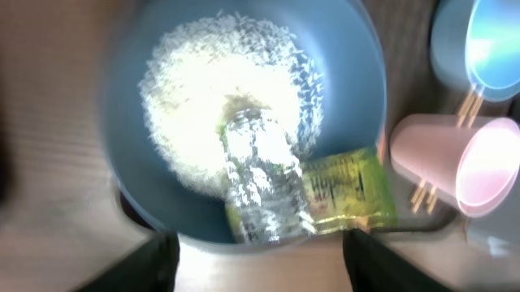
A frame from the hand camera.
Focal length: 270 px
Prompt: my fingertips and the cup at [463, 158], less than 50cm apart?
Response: yes

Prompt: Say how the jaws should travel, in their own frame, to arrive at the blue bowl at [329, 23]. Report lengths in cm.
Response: right: 5.5cm, up: 6.8cm, forward: 16.5cm

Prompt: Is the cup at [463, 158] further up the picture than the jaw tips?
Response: yes

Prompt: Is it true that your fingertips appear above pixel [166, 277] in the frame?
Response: yes

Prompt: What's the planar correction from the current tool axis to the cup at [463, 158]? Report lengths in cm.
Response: right: 15.9cm, down: 2.7cm

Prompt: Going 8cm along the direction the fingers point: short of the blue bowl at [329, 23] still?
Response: yes

